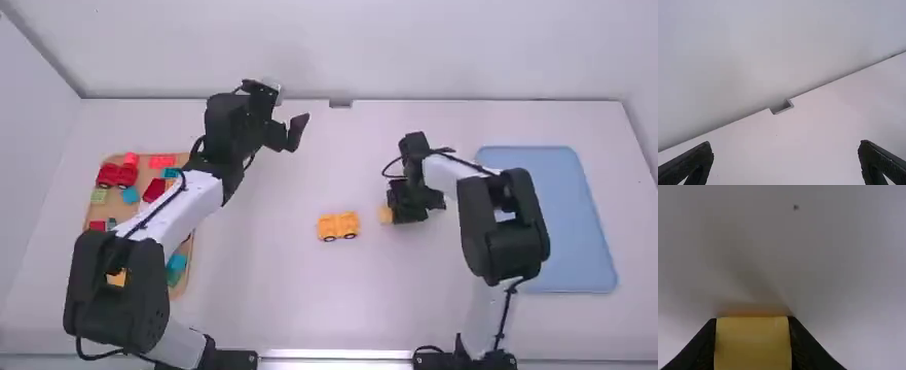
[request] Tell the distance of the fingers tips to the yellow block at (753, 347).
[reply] roughly 1.4 cm
